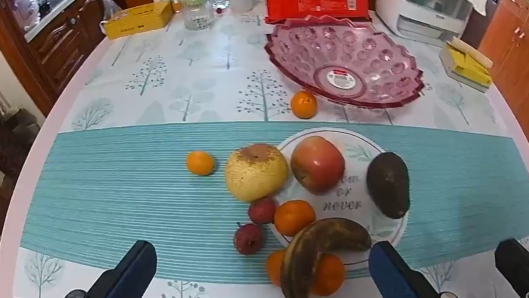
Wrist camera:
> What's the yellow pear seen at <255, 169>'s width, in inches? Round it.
around 3 inches
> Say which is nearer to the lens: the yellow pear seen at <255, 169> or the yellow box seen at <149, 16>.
the yellow pear
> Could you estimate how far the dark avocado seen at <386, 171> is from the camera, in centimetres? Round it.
around 28 centimetres
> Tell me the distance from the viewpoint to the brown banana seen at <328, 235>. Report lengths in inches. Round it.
around 9 inches
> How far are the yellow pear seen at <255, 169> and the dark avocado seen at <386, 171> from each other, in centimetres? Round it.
around 16 centimetres
